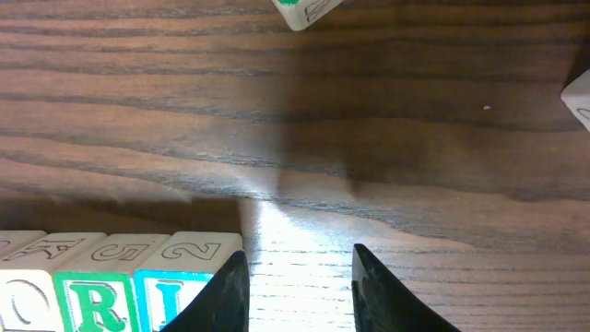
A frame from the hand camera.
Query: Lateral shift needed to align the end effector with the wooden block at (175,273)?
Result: 39 mm to the left
